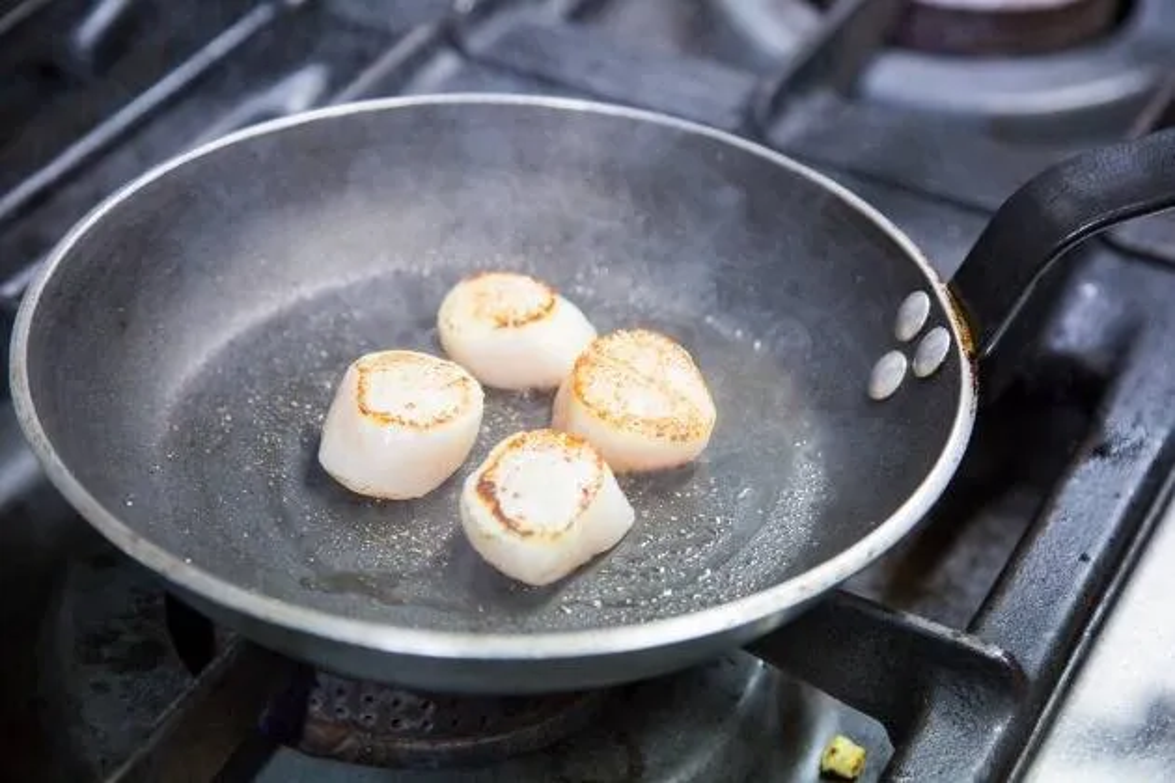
How much farther the scallop @ (543, 506) is than the pan rim @ (450, 638) from the camera: 3.5 in.
Of the burner cap @ (433, 726) and the spot at pixel (849, 345), the more distant from the viewpoint is the spot at pixel (849, 345).
In this image, the depth of the spot at pixel (368, 319) is roughly 27.4 in.
The camera sees the spot at pixel (1099, 306) at a depth of 27.4 in.
